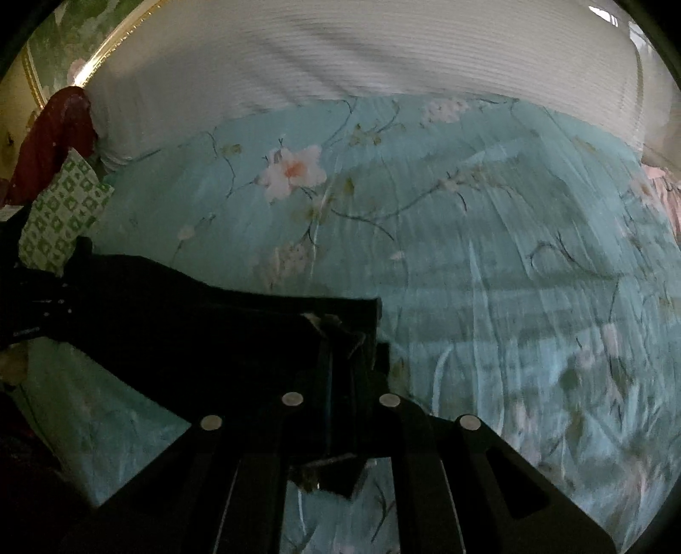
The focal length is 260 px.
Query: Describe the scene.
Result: A dimly lit bed is covered with a blue-green floral sheet, with a pale ribbed surface along the far side. A dark garment or cloth lies on the left and reaches toward the middle, near a green-and-white patterned item and something dark red. The dark gripper comes in from the bottom of the view.
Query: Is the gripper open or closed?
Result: The gripper looks nearly closed, with its jaws around part of the dark cloth.
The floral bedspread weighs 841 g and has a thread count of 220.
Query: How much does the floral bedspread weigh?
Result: 841 g
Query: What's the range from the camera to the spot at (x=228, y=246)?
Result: 10.6 inches
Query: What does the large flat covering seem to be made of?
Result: It seems to be made of a thin, wrinkled fabric.
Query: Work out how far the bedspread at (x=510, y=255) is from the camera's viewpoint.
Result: 6.6 inches
